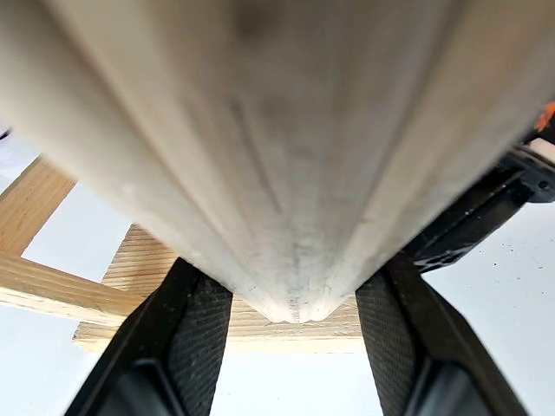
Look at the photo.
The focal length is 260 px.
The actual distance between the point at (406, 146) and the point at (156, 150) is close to thirty-eight millimetres.
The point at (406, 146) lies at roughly forty millimetres from the camera.
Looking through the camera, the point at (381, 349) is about seventy millimetres away.
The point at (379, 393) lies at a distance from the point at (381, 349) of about fourteen millimetres.
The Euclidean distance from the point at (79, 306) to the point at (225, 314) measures one hundred fifteen millimetres.
